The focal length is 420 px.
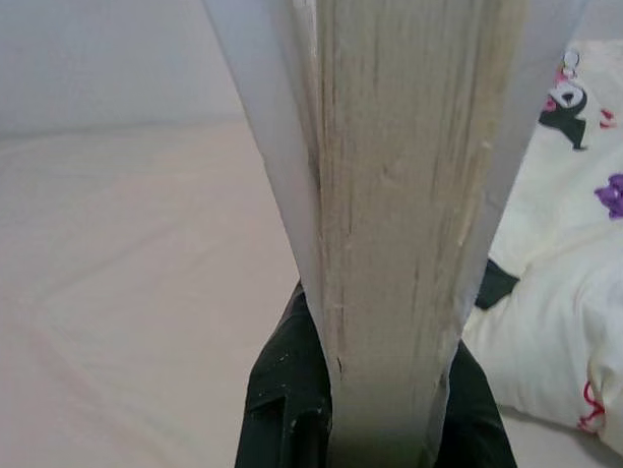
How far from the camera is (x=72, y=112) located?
0.87 m

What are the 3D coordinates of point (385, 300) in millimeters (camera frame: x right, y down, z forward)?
(10, 9, 58)

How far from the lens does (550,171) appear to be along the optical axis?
1.719 feet

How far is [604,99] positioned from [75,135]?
1.00 metres

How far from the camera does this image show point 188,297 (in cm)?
51.6

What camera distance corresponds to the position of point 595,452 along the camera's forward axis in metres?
0.33

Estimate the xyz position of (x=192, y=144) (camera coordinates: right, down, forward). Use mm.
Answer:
(-236, -177, 829)

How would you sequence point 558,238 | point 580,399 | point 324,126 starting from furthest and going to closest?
point 558,238, point 580,399, point 324,126

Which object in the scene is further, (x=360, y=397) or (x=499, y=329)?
(x=499, y=329)

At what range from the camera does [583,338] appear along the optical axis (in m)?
0.30

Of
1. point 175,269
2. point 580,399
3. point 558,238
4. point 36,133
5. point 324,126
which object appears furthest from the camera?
point 36,133

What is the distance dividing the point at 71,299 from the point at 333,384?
0.57 meters

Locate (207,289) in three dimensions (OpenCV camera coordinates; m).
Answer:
(-0.130, 0.069, 0.523)

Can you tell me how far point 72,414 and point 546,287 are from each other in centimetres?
45.4

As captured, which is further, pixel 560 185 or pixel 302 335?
pixel 560 185

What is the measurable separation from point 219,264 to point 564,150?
48.7 centimetres

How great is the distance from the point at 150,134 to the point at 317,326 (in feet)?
2.98

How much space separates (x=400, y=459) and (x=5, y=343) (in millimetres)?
585

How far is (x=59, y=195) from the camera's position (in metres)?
0.78

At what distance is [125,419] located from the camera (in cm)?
40.4

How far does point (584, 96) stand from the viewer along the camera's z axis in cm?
64.0

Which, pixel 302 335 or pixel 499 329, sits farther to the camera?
pixel 499 329

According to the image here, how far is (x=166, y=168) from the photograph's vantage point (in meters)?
0.79
